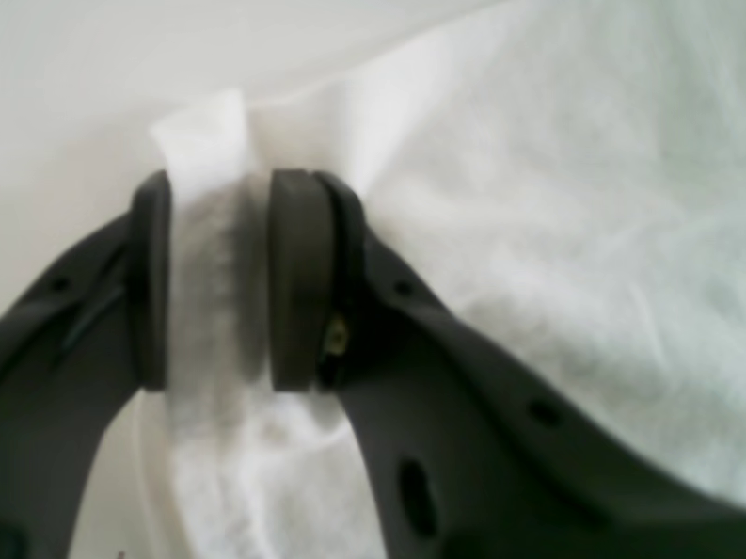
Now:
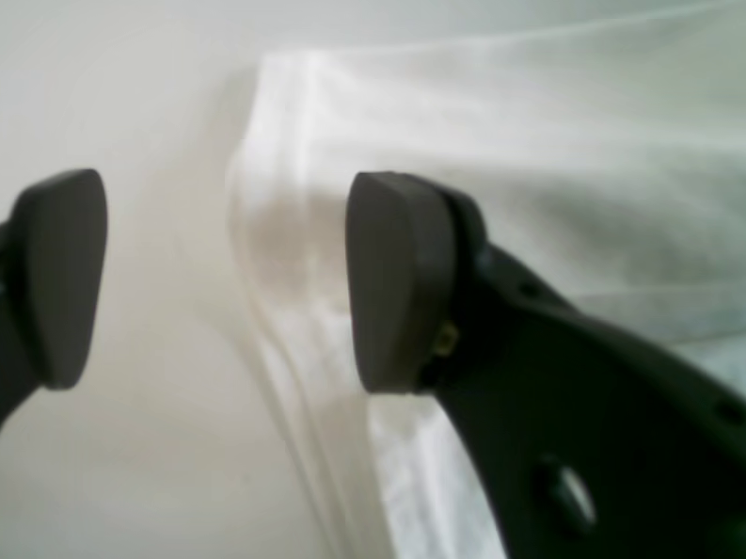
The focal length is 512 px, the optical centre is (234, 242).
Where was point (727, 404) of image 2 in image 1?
on the gripper
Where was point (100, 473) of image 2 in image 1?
out of view
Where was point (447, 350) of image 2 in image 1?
on the gripper
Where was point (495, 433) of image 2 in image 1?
on the gripper
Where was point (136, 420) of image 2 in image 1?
out of view
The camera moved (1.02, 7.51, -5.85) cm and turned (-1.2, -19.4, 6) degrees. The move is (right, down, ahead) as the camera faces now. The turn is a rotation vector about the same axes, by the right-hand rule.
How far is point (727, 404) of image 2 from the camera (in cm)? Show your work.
Match in image 1: it moves with the camera, so can't triangulate
Estimated depth ≈ 5.2 cm
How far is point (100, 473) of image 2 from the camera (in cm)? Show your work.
Match in image 1: out of view, so can't triangulate
Estimated depth ≈ 19.7 cm
